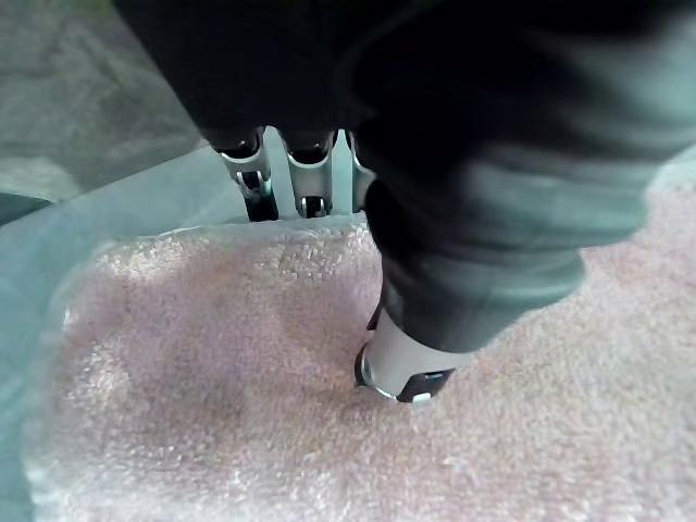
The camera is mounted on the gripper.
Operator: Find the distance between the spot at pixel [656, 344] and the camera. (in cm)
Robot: 11.2
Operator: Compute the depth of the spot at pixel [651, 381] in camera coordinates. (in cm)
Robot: 10.7
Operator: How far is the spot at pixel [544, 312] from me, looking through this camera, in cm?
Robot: 12.2
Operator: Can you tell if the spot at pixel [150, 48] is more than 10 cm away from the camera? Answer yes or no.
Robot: No
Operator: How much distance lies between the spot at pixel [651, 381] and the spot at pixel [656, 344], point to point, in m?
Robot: 0.013
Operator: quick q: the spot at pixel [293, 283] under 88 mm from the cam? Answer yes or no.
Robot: No
